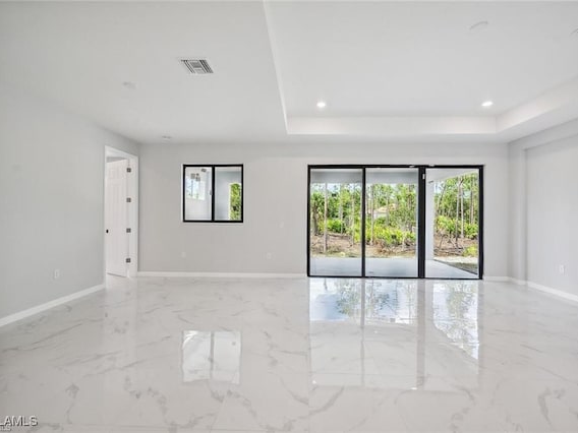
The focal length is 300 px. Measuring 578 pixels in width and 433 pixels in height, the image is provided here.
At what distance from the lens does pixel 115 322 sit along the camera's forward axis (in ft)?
11.2

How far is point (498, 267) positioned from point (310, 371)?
5100mm

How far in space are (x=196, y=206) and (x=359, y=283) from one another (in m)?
3.52

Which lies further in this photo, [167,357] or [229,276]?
[229,276]

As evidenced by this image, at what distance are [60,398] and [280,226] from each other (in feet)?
14.1

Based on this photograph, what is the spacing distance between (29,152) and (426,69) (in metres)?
4.77

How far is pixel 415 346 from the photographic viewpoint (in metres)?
2.83

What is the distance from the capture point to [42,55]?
2762 millimetres

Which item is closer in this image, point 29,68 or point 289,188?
point 29,68

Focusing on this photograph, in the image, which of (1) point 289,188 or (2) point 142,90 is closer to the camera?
(2) point 142,90

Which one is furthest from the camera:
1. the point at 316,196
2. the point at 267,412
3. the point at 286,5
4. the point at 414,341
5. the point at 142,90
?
the point at 316,196

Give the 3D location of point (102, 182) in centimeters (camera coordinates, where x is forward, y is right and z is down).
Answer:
(494, -300, -55)

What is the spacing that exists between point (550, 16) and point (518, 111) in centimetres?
246

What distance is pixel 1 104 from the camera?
10.8 ft

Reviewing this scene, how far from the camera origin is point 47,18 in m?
2.27

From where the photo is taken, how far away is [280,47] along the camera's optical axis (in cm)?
301

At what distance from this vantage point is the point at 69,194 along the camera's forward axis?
428cm

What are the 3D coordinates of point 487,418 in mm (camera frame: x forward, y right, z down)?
(1811, 1194, 1210)

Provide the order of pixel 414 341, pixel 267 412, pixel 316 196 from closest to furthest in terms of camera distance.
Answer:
pixel 267 412
pixel 414 341
pixel 316 196

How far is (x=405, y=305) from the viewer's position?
4139 mm

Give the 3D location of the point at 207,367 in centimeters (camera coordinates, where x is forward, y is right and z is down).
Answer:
(241, -65, 119)

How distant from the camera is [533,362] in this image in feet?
8.21

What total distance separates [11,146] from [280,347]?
367 cm
